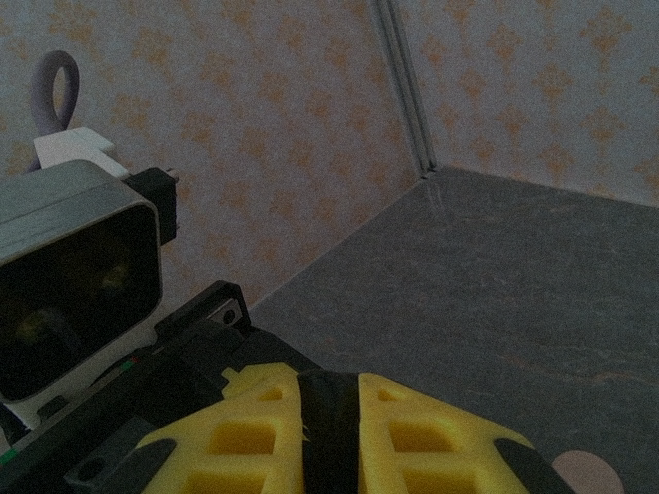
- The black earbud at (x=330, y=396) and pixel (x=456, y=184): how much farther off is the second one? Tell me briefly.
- Looks like 67.5 cm.
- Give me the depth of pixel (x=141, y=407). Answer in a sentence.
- The camera is 11.8 cm from pixel (x=141, y=407).
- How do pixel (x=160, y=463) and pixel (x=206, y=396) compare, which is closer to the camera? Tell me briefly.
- Pixel (x=160, y=463), by the look of it.
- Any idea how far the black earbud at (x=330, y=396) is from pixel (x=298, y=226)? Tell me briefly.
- Roughly 70.6 cm in a straight line.
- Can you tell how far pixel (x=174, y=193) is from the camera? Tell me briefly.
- 11.6 cm, roughly.
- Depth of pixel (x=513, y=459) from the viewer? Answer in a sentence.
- The depth is 5.8 cm.
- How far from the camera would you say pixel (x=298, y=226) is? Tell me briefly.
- 78.5 cm.
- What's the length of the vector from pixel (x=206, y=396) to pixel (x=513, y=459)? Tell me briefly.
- roughly 9.6 cm
